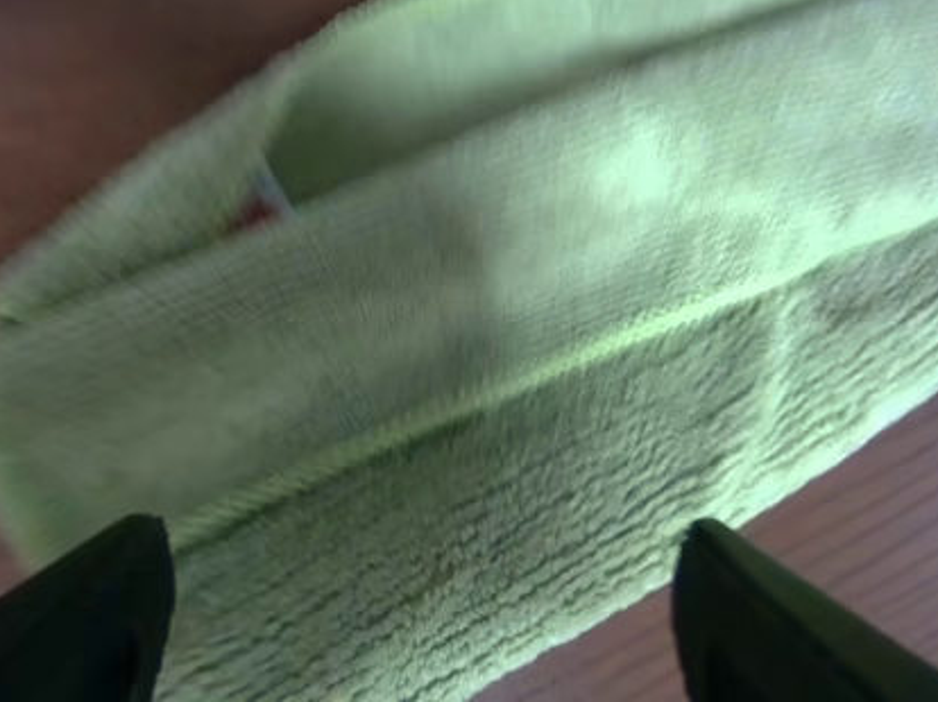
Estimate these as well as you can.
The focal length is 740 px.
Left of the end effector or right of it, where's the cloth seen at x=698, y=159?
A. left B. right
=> B
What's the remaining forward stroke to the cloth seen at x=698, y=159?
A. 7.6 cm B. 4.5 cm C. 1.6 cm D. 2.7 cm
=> A
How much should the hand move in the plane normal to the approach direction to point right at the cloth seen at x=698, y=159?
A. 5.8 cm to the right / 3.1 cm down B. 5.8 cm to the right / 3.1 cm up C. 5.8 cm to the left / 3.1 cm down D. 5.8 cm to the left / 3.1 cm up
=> B
